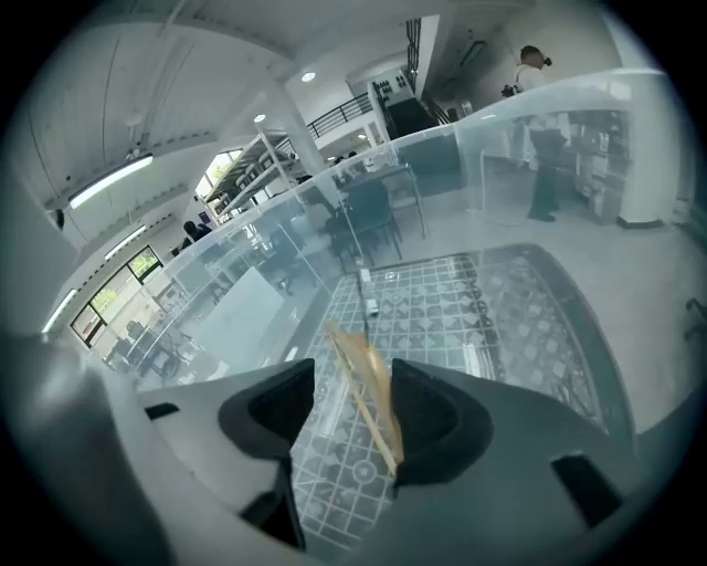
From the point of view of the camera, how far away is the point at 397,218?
38.9 cm

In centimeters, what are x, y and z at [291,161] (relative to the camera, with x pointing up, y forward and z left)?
(163.9, 194.1, 86.0)

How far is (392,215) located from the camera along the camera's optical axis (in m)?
0.387

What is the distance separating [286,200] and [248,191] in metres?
2.427

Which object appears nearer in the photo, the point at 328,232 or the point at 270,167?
the point at 328,232

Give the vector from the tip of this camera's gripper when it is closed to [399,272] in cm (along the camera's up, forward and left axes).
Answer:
(7.5, 34.6, -13.5)

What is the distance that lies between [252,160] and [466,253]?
3.035 metres

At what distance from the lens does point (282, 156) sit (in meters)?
1.785

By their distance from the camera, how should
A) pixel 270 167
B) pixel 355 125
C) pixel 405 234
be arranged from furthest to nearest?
pixel 355 125 → pixel 270 167 → pixel 405 234

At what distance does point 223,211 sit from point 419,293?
3431 millimetres

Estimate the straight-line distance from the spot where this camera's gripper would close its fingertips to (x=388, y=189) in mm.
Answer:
365

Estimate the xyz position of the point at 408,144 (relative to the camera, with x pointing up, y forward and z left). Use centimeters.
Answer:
(27.3, 27.0, -11.0)

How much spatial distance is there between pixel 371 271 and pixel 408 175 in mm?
288

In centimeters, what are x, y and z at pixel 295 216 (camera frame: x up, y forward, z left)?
(17.6, 42.5, 15.8)

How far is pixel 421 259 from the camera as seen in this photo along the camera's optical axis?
0.443m

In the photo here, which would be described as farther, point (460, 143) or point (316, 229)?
point (316, 229)

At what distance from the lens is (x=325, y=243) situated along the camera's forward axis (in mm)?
495

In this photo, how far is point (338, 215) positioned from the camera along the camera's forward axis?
423mm

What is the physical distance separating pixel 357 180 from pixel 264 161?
89.58 inches

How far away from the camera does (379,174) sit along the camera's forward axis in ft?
1.078

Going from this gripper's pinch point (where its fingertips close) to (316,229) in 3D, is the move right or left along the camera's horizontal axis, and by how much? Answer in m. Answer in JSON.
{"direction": "left", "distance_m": 0.100}

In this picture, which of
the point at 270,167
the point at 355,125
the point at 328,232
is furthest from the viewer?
the point at 355,125

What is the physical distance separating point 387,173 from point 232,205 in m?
2.999

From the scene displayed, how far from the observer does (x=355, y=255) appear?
19.74 inches

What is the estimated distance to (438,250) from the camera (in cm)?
41.1

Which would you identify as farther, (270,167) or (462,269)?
(270,167)
